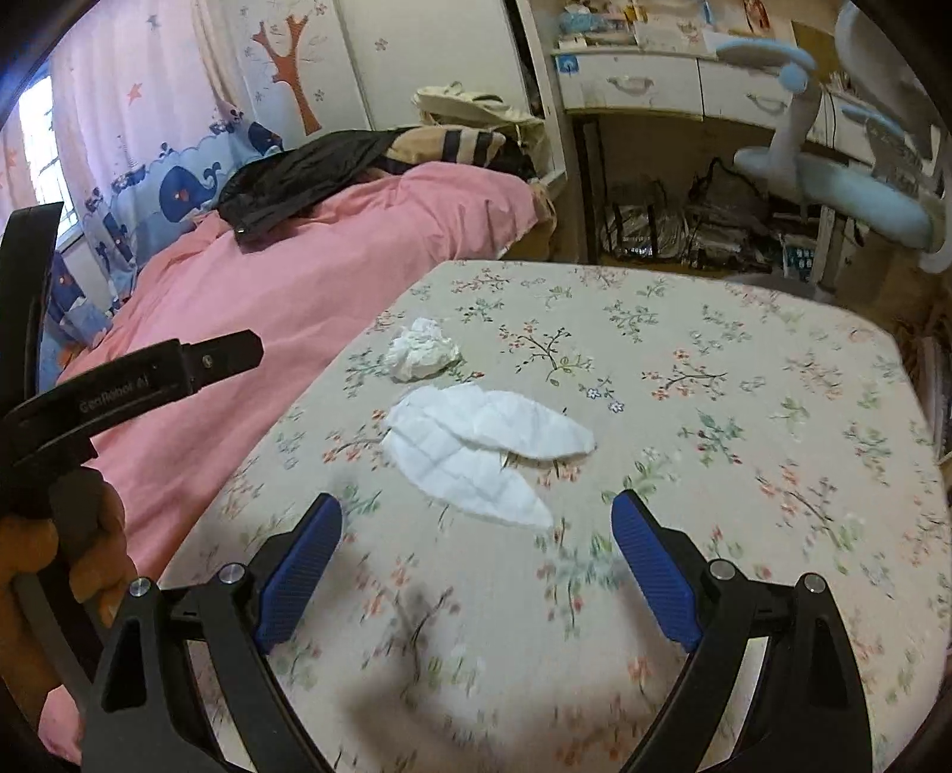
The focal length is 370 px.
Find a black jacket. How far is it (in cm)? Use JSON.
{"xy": [297, 172], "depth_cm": 67.2}
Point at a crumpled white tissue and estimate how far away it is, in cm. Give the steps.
Location: (421, 356)
Endpoints: (393, 378), (443, 335)
Span in pixels = √((443 - 393)² + (378 - 335)²) = 66 px
Physical span ≈ 4.8 cm
Depth = focal length · physical span / span in pixels = 370 · 4.8 / 66 = 26.9 cm
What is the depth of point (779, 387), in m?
0.182
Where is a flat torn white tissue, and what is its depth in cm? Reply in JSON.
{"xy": [482, 446], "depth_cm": 20.5}
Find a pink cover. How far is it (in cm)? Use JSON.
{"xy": [297, 279], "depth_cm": 34.4}
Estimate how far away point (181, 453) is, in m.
0.215
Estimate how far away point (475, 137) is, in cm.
58.1
